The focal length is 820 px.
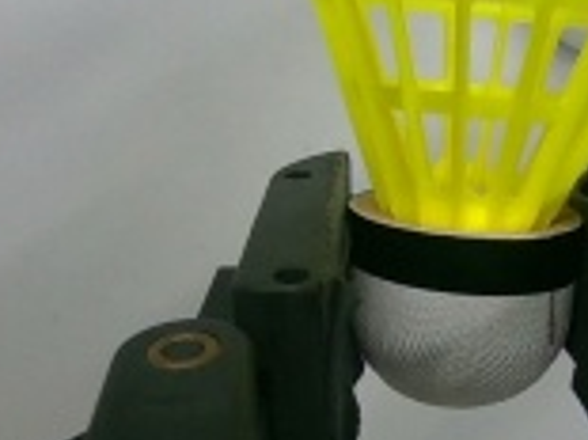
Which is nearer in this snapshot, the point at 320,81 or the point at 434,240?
the point at 434,240

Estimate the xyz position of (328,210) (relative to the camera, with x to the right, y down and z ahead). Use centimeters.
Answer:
(0.4, -0.1, 9.6)

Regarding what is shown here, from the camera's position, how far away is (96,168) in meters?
0.18

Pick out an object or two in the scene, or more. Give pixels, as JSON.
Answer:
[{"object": "yellow shuttlecock", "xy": [510, 9]}]

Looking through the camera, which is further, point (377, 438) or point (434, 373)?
point (377, 438)

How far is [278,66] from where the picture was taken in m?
0.19

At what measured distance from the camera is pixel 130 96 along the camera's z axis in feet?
0.61

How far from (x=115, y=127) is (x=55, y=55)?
0.02 metres

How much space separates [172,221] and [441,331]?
0.10 m

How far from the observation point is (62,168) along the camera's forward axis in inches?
7.24

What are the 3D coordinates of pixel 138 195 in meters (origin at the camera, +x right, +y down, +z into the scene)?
(-0.033, -0.005, 0.183)

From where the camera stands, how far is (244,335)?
78 millimetres

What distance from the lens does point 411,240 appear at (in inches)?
3.51

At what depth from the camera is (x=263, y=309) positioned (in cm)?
7.8

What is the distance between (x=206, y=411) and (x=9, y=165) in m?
0.13

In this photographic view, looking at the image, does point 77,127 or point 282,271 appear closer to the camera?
point 282,271

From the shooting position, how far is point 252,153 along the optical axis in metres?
0.18
